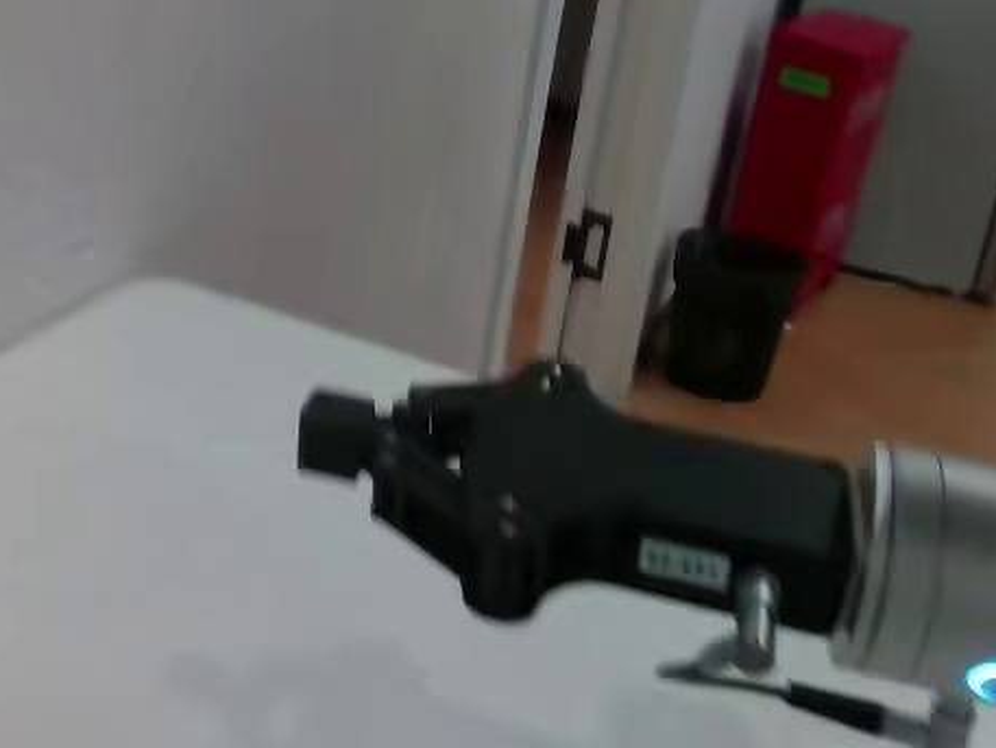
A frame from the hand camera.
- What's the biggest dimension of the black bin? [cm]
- 30cm
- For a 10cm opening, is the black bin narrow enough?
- Nope
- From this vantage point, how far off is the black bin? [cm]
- 223cm
